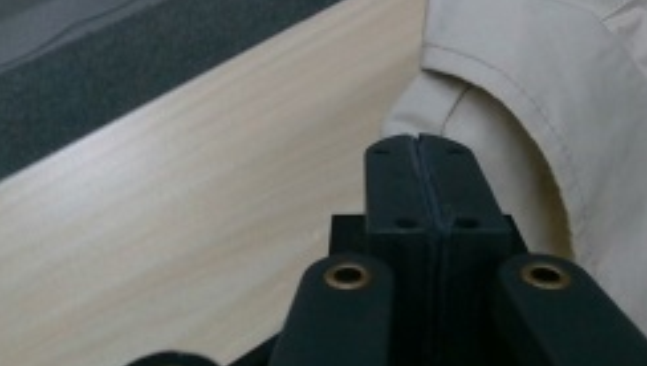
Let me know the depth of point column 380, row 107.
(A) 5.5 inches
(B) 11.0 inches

(B)

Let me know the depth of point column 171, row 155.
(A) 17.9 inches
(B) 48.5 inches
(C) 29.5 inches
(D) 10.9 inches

(D)

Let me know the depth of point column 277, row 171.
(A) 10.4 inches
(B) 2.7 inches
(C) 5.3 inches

(A)

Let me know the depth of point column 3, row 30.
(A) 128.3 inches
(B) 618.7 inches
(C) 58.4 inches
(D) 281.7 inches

(C)

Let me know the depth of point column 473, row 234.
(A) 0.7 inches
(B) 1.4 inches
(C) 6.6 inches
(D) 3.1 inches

(D)

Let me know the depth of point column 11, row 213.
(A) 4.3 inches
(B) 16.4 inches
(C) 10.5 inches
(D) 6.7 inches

(C)

